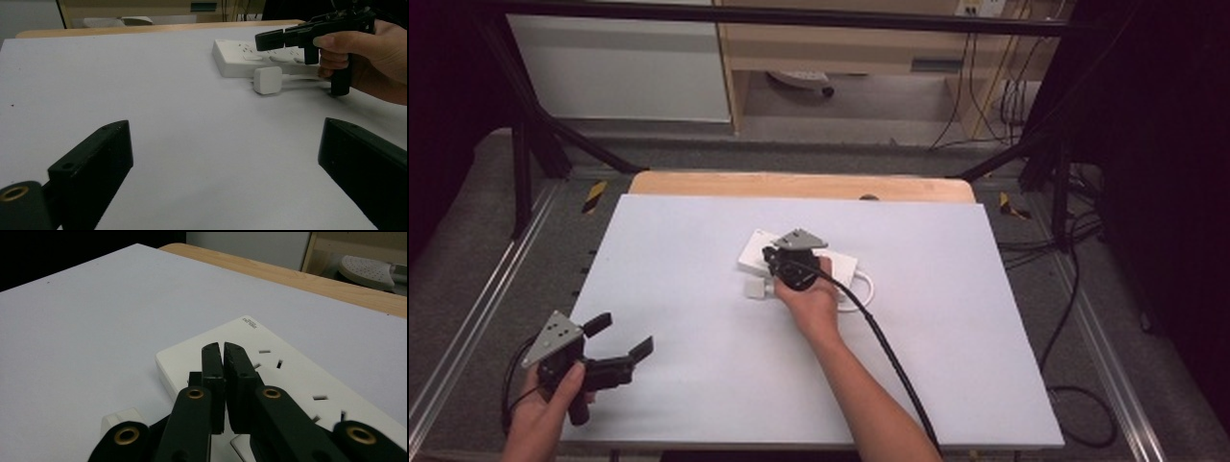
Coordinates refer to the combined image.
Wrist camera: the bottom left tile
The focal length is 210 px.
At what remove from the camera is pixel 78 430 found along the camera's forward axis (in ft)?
0.438

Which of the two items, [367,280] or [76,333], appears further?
[367,280]

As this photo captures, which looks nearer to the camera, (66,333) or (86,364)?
(86,364)

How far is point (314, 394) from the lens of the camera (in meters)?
0.115

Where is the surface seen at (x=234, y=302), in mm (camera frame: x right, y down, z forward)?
(35, -50, 234)

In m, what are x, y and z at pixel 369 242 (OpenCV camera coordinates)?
(0.802, -0.500, 0.997)

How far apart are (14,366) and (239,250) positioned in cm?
139.2

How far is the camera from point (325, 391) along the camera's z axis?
11.6cm

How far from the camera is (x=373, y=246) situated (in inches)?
39.32

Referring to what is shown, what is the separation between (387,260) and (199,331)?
1263mm

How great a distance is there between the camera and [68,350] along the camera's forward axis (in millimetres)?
190

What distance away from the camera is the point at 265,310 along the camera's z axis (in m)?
0.219

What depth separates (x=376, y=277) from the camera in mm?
1320

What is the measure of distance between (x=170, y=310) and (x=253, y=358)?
122 mm

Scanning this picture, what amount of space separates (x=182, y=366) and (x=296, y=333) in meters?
0.116

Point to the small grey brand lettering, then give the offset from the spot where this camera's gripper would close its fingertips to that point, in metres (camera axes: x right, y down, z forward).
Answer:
(249, 321), offset (0.028, -0.027, 0.054)

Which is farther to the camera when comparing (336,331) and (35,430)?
(336,331)

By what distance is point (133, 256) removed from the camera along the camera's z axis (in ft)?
1.157
